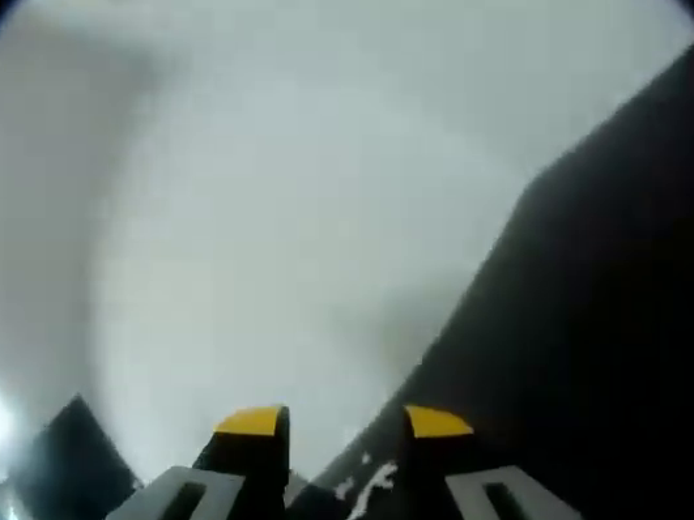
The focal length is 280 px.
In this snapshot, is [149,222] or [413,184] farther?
[149,222]

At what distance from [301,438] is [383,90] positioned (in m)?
1.006

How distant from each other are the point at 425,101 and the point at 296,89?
0.378 meters

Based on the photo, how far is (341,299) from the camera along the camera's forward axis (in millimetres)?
660

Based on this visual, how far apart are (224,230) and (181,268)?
0.854 feet

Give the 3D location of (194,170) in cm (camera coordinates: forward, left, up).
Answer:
(82.9, 53.3, 32.7)

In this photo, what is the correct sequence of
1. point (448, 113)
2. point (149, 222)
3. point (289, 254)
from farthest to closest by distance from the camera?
point (149, 222) → point (289, 254) → point (448, 113)

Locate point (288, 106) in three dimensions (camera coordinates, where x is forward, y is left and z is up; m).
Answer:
(0.698, 0.166, 0.449)

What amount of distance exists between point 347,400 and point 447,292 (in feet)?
1.259

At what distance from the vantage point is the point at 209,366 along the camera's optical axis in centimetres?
83.0

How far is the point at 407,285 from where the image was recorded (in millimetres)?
609

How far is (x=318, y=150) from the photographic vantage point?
0.671 meters

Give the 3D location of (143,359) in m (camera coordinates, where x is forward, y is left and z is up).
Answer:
(1.002, 0.992, -0.464)

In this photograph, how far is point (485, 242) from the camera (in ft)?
1.800

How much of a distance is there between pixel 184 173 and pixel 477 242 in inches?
37.95

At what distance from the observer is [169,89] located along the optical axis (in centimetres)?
91.0

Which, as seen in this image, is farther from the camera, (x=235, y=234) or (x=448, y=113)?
(x=235, y=234)

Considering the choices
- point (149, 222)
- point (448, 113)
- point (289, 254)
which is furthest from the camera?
point (149, 222)

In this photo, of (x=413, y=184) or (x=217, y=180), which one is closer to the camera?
(x=413, y=184)

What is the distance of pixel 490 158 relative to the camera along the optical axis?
20.82 inches

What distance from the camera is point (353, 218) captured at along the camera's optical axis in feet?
2.120

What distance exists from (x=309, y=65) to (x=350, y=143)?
0.982ft

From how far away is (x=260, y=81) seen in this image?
72.8 cm
